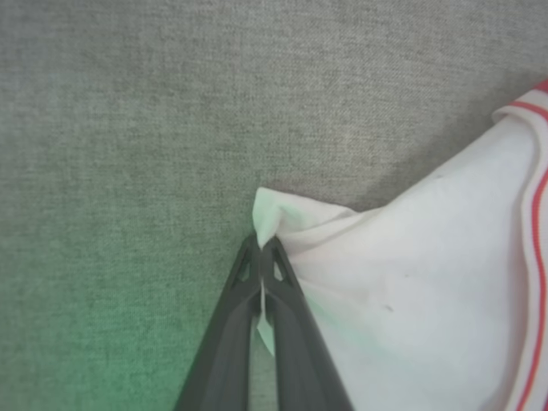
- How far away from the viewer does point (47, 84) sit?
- Approximately 8.3 cm.
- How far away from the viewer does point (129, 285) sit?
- Approximately 8.9 cm.
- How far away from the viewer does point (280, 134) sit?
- Approximately 9.5 cm.
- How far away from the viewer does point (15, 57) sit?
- Approximately 8.1 cm.
